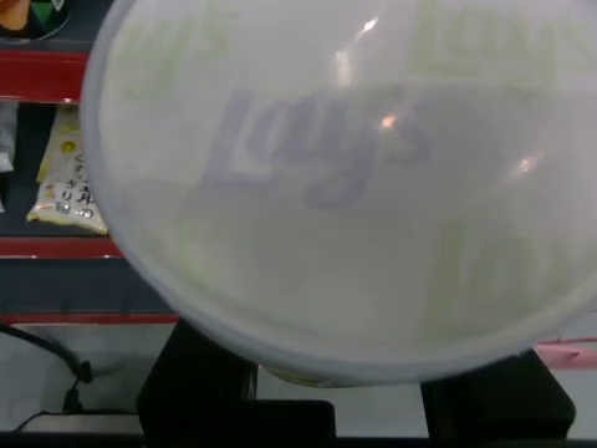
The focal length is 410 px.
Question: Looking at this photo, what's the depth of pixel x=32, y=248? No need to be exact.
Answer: approx. 27 inches

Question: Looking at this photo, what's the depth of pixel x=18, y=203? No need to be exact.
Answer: approx. 27 inches

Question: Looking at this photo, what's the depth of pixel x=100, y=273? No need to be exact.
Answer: approx. 41 inches

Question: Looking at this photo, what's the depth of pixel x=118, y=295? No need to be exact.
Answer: approx. 41 inches

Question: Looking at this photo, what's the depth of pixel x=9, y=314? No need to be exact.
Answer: approx. 39 inches

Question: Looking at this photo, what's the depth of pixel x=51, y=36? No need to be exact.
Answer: approx. 12 inches

